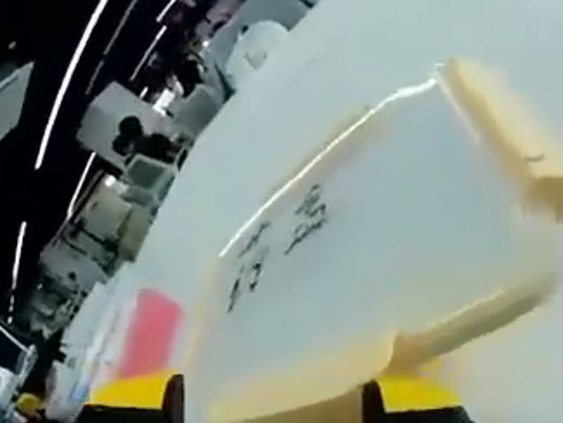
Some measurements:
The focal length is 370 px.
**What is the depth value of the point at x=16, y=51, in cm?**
267.8 cm

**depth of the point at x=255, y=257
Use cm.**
24.5 cm

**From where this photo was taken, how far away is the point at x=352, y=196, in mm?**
194 mm

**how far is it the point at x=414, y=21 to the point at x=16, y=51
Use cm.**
389.6 cm

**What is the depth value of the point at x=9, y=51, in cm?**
256.4 cm

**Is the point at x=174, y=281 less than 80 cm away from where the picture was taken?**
yes

